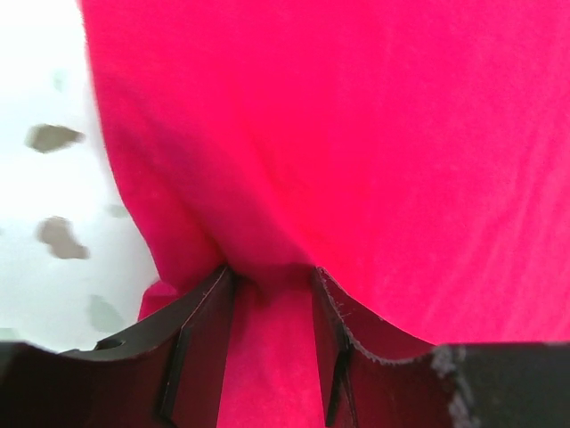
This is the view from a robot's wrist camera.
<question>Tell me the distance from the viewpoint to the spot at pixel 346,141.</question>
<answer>0.149 metres</answer>
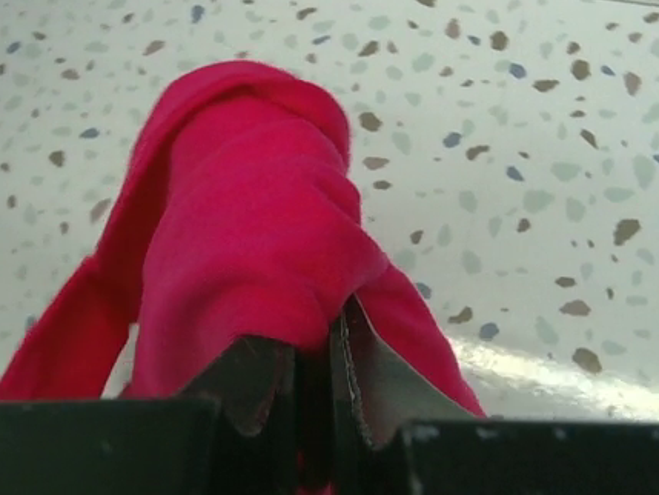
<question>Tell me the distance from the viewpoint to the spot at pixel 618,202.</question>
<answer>0.459 metres</answer>
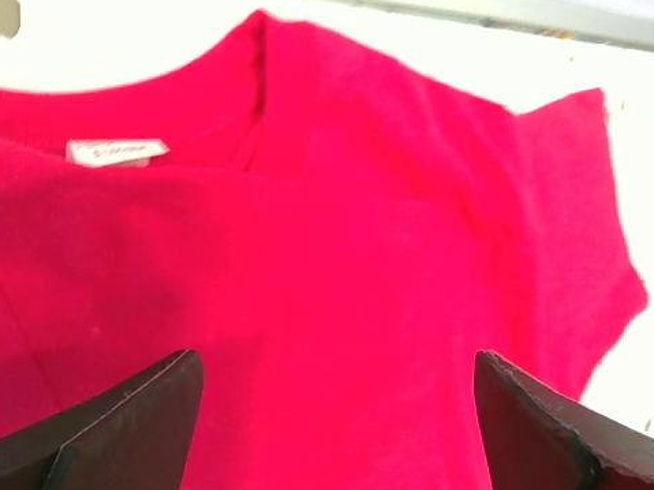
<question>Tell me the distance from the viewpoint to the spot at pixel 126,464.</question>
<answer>0.100 metres</answer>
